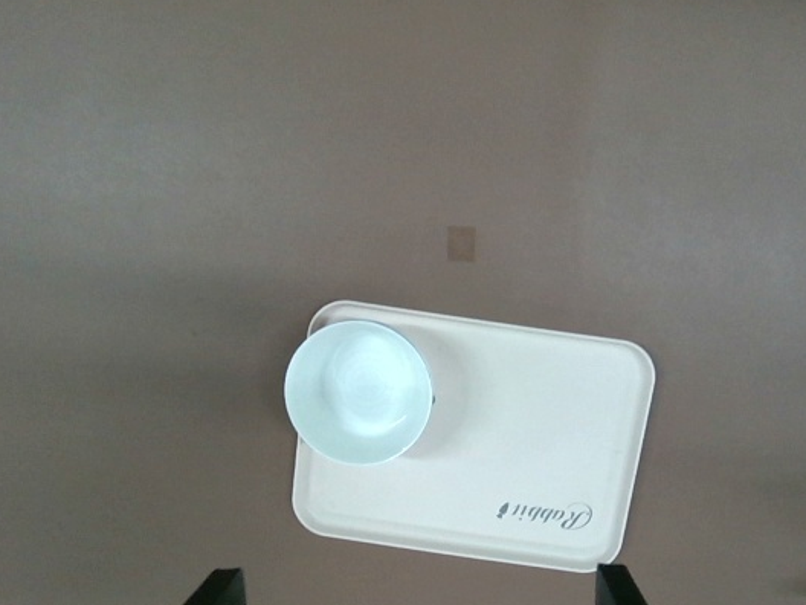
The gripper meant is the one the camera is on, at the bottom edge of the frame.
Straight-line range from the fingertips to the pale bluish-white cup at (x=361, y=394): 365 mm.
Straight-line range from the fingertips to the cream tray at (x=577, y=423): 388 mm.
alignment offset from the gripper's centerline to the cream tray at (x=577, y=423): Right 115 mm, then down 34 mm.
